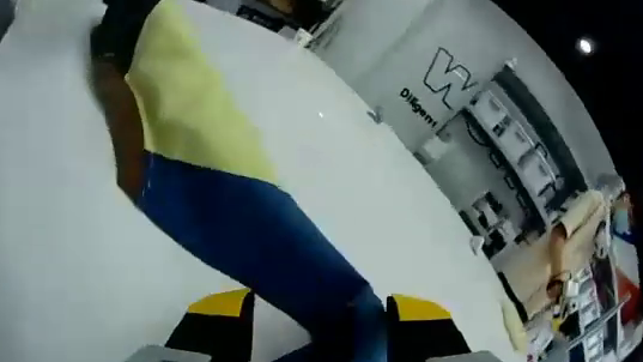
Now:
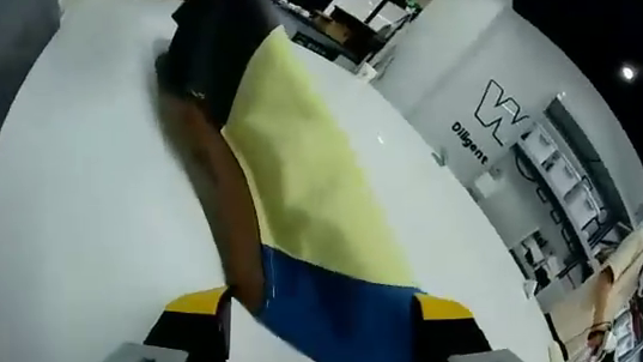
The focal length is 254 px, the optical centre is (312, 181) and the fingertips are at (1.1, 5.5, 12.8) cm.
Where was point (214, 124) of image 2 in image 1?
[121, 74]
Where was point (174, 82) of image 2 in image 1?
[96, 48]
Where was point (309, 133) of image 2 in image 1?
[183, 69]
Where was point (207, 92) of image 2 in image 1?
[116, 51]
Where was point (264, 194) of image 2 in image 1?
[149, 117]
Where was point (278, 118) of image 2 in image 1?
[162, 61]
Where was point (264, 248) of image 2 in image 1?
[146, 153]
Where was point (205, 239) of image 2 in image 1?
[109, 160]
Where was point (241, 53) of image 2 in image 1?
[139, 18]
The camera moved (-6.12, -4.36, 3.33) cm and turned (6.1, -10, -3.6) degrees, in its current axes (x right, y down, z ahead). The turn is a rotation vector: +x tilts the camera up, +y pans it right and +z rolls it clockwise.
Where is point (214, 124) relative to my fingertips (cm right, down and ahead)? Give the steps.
In image 1: (121, 74)
Lens distortion: too large to triangulate
Depth ~ 17.6 cm
Right of the camera ~ -7.2 cm
Down from the camera ~ -4.3 cm
Offset = (right, down, depth) - fingertips = (-7.2, -4.3, 17.6) - (1.1, 5.5, 12.8) = (-8.3, -9.8, 4.8) cm
Between the fingers? no
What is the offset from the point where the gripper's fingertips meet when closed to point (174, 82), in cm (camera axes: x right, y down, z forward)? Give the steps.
In image 1: (96, 48)
Lens distortion: too large to triangulate
Depth ~ 22.2 cm
Right of the camera ~ -14.4 cm
Down from the camera ~ -10.4 cm
Offset = (right, down, depth) - fingertips = (-14.4, -10.4, 22.2) - (1.1, 5.5, 12.8) = (-15.5, -15.9, 9.4) cm
Between the fingers? no
